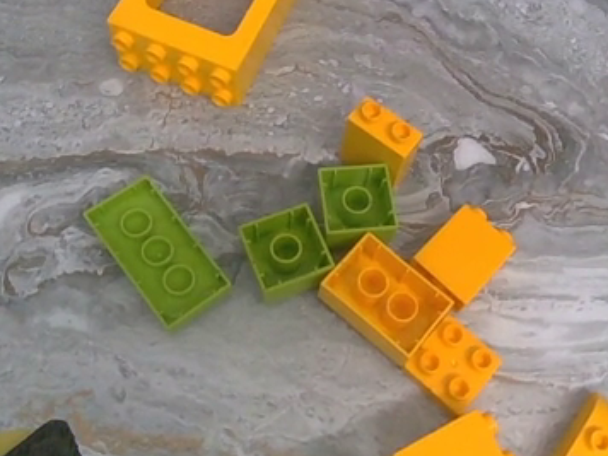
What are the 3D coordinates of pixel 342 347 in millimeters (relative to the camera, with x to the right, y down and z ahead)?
(17, 52, 293)

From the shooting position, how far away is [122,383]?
0.28 m

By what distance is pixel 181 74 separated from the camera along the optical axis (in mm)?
320

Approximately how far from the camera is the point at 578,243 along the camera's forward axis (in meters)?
0.32

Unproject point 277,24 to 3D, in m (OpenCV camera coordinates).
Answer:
(-0.013, -0.105, 0.347)

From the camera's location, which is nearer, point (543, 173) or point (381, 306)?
point (381, 306)

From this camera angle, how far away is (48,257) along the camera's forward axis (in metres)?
0.30

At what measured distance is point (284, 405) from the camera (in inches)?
11.14

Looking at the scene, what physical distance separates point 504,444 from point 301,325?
0.332 ft

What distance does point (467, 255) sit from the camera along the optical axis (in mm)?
295

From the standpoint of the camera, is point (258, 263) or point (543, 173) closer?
point (258, 263)

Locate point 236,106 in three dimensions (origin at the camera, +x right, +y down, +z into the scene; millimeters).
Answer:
(-32, -60, 336)

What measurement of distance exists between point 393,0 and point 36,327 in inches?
9.56

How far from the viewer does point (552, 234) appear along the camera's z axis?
1.042ft

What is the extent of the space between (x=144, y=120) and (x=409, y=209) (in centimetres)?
13.4

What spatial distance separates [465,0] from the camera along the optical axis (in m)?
0.37

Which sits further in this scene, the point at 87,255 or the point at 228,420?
the point at 87,255

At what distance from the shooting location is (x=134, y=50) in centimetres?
32.4

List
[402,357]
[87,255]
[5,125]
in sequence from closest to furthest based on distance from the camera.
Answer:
[402,357], [87,255], [5,125]

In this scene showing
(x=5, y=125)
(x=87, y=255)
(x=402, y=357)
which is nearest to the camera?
(x=402, y=357)

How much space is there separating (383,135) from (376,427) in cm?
12.6

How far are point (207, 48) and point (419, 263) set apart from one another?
0.14 meters

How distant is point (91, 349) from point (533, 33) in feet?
0.92
